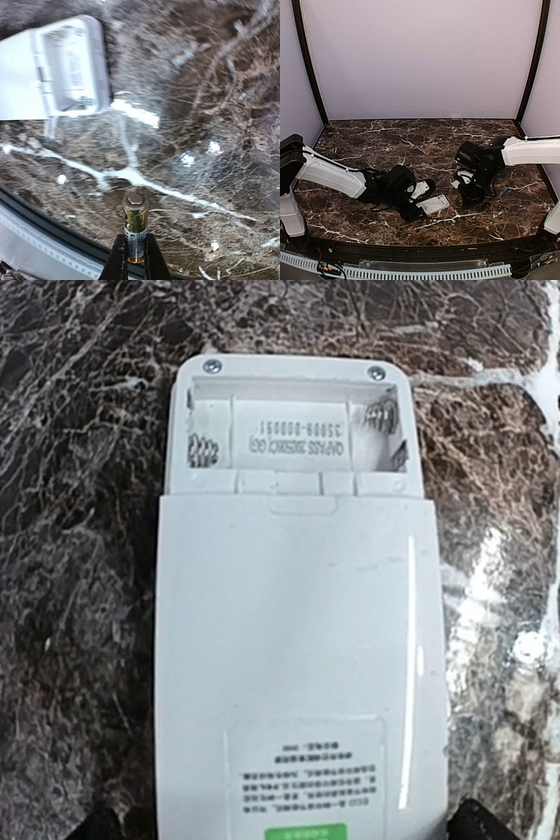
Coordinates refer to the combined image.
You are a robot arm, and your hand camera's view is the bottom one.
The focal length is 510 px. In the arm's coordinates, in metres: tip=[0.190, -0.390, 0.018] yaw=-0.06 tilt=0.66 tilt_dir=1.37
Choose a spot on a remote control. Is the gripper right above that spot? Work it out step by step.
Remote control: pixel (297, 650)
Going straight down, the gripper lands at: (288, 834)
Error right in the image: about 0.001 m
Error up in the image: about 0.036 m
Image right, in the arm's axes = (cos(yaw), sin(yaw)) = (cos(-0.06), sin(-0.06)) = (0.998, -0.060)
Image up, in the arm's axes = (-sin(yaw), cos(yaw)) = (0.060, 0.998)
Move = error right * image right + error up * image up = 0.001 * (0.998, -0.060) + 0.036 * (0.060, 0.998) = (0.003, 0.036) m
Goal = tip + move = (0.190, -0.390) + (0.003, 0.036) = (0.193, -0.354) m
Length of the move = sqrt(0.003^2 + 0.036^2) = 0.036 m
Lined up (within 0.02 m)? 0.036 >= 0.02, so no
